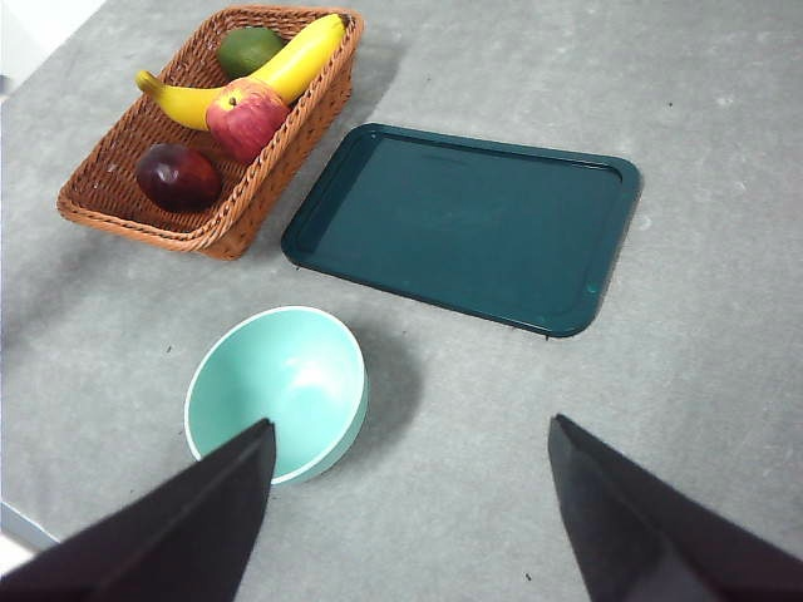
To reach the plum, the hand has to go left.
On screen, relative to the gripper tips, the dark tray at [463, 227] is higher.
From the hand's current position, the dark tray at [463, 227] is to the right.
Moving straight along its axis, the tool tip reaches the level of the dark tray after 34.0 centimetres.
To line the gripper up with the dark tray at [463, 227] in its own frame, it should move 4.2 centimetres right and 3.8 centimetres down.
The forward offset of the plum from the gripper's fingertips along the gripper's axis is 38.8 centimetres.
